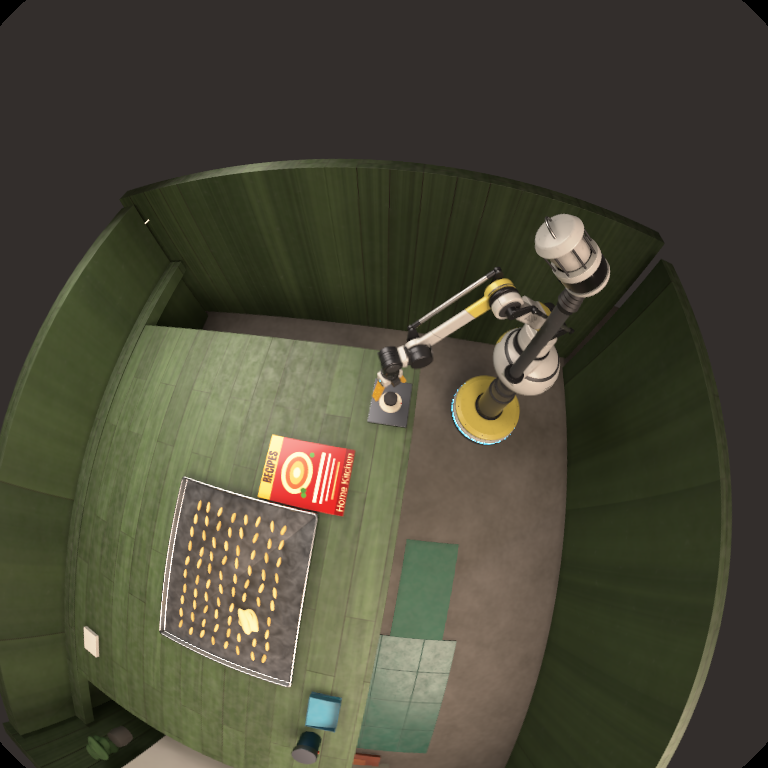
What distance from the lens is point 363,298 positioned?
7.270 feet

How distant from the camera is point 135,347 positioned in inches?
64.53

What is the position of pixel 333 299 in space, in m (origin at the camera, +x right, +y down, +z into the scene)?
(-0.375, -0.628, 2.275)

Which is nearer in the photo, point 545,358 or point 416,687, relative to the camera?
point 545,358

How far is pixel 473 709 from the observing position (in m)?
1.320

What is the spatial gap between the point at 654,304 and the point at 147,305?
3.206 m

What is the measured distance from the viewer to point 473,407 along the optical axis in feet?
6.473

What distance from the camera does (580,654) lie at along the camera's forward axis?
1.130 m

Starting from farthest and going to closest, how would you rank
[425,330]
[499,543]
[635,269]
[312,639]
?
[425,330], [499,543], [635,269], [312,639]

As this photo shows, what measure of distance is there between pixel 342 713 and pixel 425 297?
2471 millimetres

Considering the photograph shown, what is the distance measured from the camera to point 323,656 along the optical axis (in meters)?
1.005

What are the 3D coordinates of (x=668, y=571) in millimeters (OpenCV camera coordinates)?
(1266, 834, 818)

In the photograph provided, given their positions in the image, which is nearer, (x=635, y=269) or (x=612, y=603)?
(x=612, y=603)

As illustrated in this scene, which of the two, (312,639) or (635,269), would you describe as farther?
(635,269)

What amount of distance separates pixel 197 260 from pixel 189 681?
107.15 inches

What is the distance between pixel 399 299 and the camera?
85.23 inches

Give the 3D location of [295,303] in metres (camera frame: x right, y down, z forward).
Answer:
(-0.700, -0.637, 2.383)

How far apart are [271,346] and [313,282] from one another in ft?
2.389

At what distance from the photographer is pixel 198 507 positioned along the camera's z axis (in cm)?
124.4

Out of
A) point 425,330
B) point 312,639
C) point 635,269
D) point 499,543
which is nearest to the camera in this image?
point 312,639

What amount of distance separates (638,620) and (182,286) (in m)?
3.711

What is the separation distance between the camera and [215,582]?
1117mm

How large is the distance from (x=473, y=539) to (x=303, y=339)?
1.974m
